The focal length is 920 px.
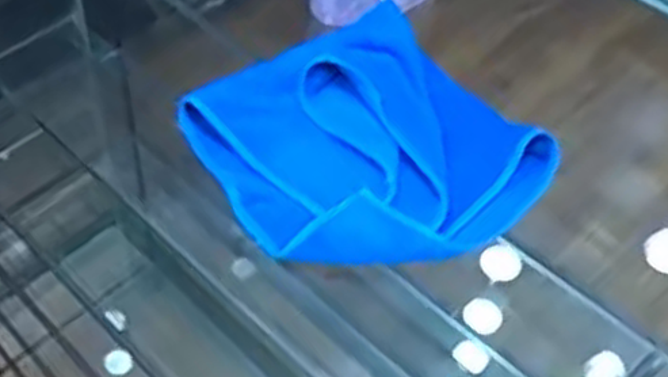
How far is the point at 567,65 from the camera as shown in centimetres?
243.7

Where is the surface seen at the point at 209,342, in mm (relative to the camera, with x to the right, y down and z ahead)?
(-256, 314, 1884)

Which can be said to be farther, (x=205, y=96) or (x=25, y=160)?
(x=25, y=160)

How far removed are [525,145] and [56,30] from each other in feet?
3.248

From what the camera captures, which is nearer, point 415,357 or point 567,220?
point 415,357

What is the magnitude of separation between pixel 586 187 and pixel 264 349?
82.8 centimetres

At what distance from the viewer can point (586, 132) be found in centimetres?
213.1

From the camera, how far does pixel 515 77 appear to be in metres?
2.069

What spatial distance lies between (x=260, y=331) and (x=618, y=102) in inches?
46.74

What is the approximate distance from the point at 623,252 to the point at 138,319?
1104mm

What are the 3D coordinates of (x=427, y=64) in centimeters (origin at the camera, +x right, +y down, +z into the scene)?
(5.8, -7.8, 58.1)

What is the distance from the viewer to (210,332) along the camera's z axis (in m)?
1.875

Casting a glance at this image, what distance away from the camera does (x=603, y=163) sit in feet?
7.088

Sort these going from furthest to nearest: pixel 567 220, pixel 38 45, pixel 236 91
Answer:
pixel 567 220, pixel 38 45, pixel 236 91

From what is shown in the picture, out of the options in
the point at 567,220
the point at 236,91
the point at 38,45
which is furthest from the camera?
the point at 567,220

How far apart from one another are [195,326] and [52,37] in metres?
0.730

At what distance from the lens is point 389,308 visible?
1899 mm

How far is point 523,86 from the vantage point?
6.820 feet

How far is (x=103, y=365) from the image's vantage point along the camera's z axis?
156.5cm

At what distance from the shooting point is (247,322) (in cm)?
189.4

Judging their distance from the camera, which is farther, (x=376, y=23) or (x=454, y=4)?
(x=454, y=4)

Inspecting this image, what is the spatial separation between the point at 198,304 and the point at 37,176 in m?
0.539

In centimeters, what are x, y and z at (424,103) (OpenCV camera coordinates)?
(5.5, -5.2, 56.9)
